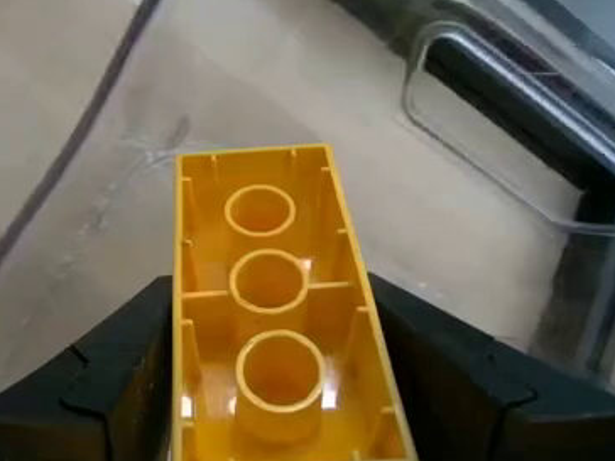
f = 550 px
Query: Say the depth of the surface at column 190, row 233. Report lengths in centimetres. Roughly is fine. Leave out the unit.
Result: 11
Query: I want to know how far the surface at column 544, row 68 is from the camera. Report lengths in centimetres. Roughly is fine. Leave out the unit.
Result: 25
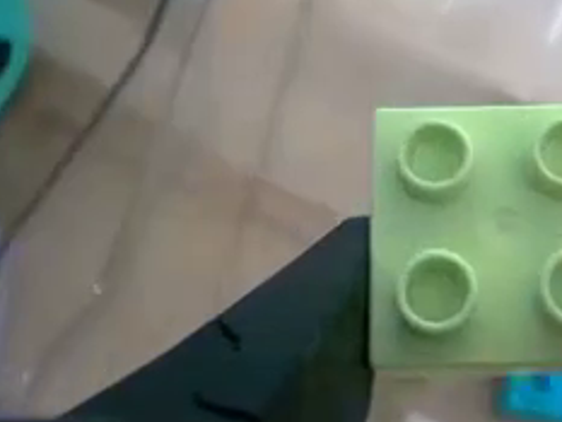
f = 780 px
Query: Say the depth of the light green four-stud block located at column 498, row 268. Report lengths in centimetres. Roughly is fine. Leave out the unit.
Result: 9
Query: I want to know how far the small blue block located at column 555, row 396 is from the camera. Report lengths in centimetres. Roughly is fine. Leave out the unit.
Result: 23
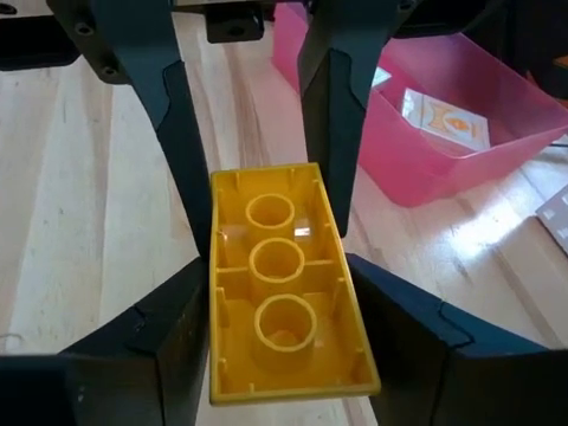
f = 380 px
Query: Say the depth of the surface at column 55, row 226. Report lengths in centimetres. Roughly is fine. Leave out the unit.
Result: 24
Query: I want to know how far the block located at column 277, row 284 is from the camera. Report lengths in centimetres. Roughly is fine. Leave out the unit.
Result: 9
